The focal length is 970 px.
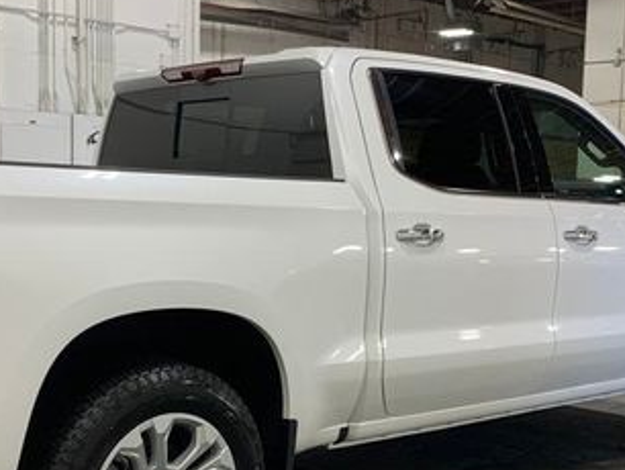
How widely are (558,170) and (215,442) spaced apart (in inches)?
77.1

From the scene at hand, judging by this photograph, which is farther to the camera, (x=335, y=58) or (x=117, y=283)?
(x=335, y=58)

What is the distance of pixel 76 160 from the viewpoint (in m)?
7.28

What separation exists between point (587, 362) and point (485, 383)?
67 centimetres

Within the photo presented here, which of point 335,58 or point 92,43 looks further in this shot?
point 92,43

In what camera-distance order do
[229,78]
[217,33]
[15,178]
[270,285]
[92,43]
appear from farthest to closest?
[217,33] > [92,43] > [229,78] > [270,285] > [15,178]

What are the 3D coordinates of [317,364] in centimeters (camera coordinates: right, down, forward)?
(2, 41, 300)

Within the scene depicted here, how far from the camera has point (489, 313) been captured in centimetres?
355

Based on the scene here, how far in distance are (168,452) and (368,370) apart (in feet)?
2.46

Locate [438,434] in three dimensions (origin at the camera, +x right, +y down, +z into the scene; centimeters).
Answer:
(66, 105, 509)

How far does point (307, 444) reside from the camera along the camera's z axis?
10.1 ft

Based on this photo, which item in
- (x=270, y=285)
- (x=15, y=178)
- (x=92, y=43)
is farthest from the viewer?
(x=92, y=43)

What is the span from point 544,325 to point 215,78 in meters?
1.58

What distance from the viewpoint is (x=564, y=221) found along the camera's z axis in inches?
153

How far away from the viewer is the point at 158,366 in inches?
105

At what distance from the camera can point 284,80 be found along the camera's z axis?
3.40 meters

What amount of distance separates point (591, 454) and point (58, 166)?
11.0ft

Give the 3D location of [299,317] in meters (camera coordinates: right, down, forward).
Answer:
(-0.04, 0.25, 2.93)

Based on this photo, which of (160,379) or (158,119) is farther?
(158,119)

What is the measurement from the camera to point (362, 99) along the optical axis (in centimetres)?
329

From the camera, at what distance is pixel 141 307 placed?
8.34 ft

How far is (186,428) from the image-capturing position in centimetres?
274

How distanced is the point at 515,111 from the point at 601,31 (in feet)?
42.3
